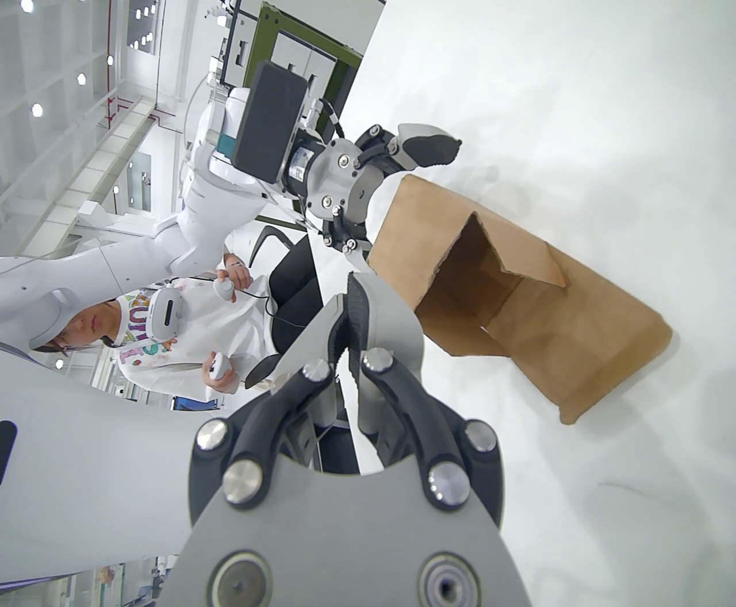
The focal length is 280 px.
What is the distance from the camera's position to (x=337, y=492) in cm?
5.8

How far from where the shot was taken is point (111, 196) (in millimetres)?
4987

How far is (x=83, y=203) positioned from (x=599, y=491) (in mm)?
6767

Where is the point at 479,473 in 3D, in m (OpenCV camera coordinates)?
(0.028, 0.045, 0.063)

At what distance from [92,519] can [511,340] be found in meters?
0.500

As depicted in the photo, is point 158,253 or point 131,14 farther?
point 131,14

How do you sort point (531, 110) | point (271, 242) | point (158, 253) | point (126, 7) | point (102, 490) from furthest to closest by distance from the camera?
point (126, 7) > point (271, 242) > point (158, 253) > point (102, 490) > point (531, 110)

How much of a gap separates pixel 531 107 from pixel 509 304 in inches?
6.16

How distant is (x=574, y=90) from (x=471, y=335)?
189 millimetres

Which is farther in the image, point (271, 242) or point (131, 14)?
point (131, 14)

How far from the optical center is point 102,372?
4046 mm

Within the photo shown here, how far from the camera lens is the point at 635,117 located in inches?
5.83

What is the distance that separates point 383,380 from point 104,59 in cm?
800.5

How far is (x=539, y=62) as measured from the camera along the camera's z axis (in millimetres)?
203

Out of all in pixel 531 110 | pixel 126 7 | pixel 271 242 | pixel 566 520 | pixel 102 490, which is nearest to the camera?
pixel 566 520

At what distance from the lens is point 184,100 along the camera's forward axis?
5.164 metres

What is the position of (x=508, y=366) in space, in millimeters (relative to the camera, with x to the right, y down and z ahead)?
(112, 61, 207)

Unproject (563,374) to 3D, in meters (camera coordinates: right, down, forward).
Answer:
(0.129, 0.056, 0.169)

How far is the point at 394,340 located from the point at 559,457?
0.170 metres

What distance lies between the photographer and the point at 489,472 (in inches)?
2.48

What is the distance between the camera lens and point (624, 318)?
145 millimetres

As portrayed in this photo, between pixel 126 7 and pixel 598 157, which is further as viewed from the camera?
pixel 126 7

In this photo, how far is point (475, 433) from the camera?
2.68 inches
